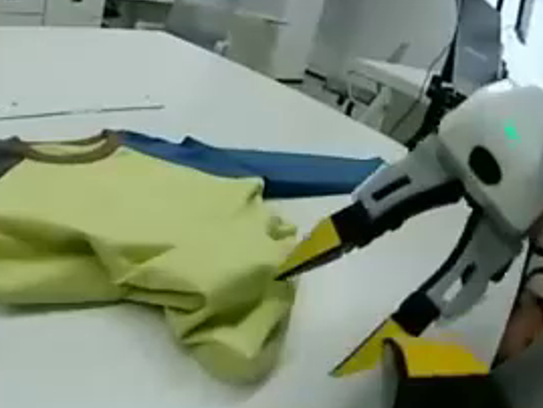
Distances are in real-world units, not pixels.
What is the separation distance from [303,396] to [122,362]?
0.395ft

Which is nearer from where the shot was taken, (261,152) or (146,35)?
(261,152)

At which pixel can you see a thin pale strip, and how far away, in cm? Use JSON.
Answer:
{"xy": [45, 110], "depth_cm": 50.7}

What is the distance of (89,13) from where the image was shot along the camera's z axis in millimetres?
2262

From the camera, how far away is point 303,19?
4.491 m

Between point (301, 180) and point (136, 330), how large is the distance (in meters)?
0.323

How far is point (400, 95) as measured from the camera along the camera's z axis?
259.2 cm

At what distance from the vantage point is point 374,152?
2.534 ft

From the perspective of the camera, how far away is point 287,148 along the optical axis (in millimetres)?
648

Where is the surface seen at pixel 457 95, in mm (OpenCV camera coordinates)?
(420, -220, 856)

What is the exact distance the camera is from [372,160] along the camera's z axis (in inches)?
27.85

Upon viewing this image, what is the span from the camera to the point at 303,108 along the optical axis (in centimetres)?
89.3

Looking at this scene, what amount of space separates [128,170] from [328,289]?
239 mm

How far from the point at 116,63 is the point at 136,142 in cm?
40.7

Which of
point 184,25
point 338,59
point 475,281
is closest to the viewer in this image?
point 475,281

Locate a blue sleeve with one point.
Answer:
(261, 168)

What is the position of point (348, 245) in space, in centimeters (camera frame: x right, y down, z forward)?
(4.9, 2.6, 26.5)

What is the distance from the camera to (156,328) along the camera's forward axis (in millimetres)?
274

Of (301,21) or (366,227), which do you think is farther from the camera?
(301,21)
